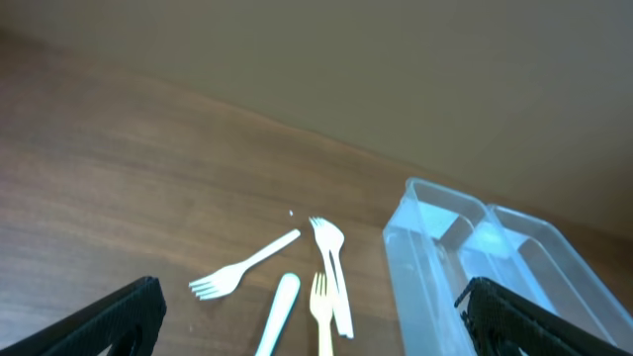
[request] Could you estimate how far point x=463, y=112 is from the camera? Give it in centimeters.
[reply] Around 62.3 centimeters
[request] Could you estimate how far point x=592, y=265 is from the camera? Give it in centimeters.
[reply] Around 66.1 centimeters
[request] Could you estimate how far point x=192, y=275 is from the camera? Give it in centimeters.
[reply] Around 32.9 centimeters
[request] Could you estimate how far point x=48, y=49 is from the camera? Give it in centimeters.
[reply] Around 55.3 centimeters
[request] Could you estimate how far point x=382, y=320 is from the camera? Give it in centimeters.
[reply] Around 37.1 centimeters
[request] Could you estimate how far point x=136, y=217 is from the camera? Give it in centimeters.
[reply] Around 35.9 centimeters
